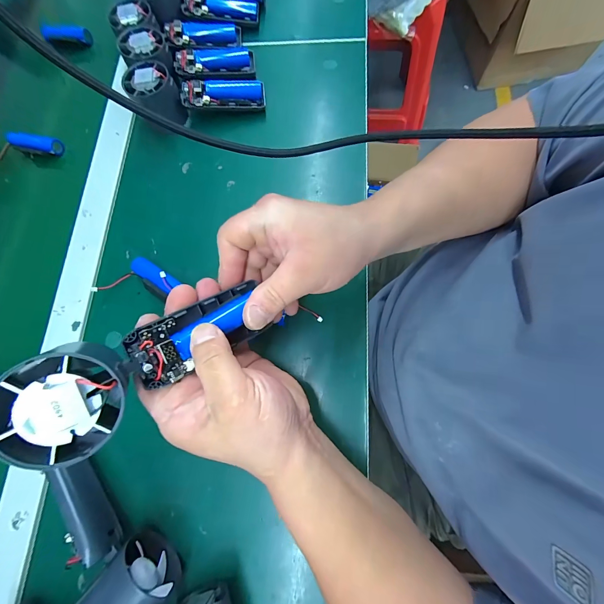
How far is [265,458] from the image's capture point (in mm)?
178

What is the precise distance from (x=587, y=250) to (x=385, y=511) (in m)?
0.22

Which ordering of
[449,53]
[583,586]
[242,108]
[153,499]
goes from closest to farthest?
1. [583,586]
2. [153,499]
3. [242,108]
4. [449,53]

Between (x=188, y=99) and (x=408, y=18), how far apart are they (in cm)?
76.4

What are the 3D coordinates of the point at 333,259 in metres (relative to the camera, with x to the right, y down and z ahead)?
(0.021, -0.028, 0.198)

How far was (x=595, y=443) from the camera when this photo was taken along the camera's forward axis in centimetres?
15.9

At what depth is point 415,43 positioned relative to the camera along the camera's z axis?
827 millimetres

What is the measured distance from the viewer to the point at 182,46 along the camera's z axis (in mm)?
384

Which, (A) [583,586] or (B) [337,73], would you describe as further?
(B) [337,73]

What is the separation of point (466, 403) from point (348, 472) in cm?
10.7

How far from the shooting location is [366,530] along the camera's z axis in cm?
19.5

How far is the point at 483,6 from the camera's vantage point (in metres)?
0.95

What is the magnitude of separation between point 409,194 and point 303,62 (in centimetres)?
30.7

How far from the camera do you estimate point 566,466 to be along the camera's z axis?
165 millimetres

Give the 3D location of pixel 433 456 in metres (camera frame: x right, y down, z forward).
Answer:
(0.124, 0.146, 0.286)

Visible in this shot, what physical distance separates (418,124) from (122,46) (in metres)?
0.99

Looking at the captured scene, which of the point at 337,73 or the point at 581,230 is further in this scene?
the point at 337,73

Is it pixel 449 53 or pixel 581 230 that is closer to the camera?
pixel 581 230

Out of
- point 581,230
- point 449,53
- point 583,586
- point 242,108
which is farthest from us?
point 449,53

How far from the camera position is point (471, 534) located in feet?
0.79

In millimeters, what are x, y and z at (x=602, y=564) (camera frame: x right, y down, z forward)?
(147, 128, 147)

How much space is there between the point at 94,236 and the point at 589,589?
484mm

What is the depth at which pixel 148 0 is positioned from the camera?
0.37m
